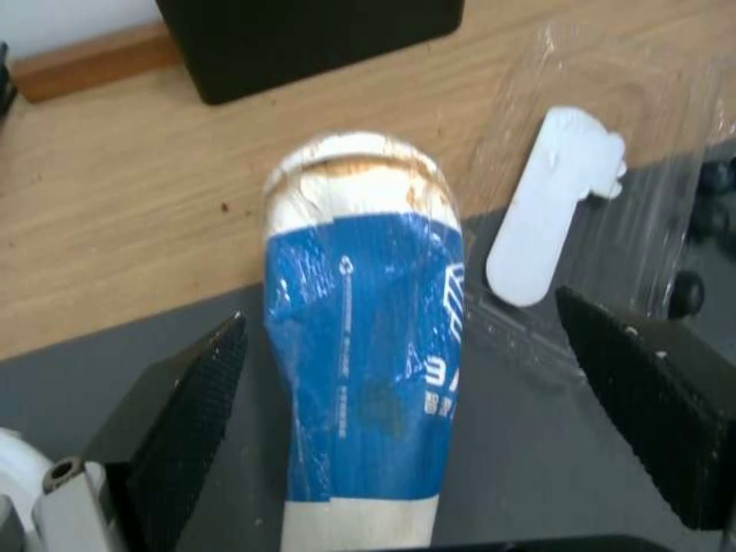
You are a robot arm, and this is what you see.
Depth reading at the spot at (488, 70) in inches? 11.6
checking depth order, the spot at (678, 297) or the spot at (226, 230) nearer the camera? spot at (678, 297)
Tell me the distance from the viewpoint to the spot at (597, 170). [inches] 9.0
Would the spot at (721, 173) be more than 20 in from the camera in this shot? nope
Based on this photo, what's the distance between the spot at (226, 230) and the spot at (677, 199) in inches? 11.1
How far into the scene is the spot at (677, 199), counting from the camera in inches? 8.6
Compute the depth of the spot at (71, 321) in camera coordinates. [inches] 9.2
